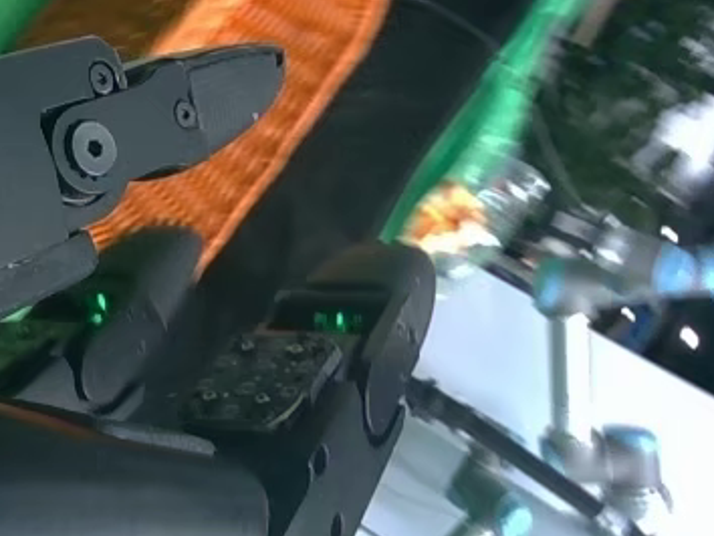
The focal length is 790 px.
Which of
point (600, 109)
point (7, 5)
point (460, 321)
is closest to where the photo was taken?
point (7, 5)

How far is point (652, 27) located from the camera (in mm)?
3834

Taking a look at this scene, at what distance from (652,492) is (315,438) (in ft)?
5.15

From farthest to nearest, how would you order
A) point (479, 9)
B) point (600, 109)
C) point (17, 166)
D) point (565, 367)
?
point (600, 109), point (565, 367), point (479, 9), point (17, 166)

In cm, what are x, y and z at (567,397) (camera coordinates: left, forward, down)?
(-40.2, 154.1, 25.2)

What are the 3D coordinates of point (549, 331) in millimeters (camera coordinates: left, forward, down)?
(-378, 1589, 127)

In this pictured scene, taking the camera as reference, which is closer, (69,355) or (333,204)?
(69,355)

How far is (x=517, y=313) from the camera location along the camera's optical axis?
188.4 centimetres

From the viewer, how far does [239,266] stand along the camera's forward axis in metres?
0.93

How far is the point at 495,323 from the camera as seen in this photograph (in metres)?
1.86

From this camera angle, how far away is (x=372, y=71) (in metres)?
1.04

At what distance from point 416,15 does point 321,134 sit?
0.22 m

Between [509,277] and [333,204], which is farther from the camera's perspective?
[509,277]

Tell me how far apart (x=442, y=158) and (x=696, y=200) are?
4.40m

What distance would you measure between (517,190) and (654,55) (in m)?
3.14

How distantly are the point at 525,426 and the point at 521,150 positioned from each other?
832 mm

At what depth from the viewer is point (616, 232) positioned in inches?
46.72

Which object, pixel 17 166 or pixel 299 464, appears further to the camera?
pixel 299 464

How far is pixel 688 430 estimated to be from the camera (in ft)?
6.07

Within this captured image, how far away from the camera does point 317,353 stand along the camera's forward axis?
0.14 meters

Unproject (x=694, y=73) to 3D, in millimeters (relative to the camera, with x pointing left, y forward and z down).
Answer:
(-1578, 3837, -914)

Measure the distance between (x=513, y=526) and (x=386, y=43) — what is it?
818mm

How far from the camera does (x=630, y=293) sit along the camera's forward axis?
1236 millimetres
